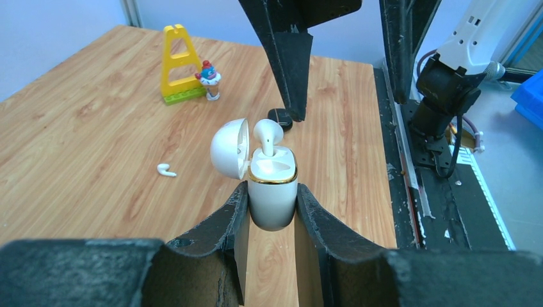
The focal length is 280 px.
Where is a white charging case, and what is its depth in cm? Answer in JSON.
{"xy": [272, 171], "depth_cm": 11.7}
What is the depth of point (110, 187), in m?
0.397
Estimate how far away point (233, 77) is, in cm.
62.4
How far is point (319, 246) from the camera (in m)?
0.074
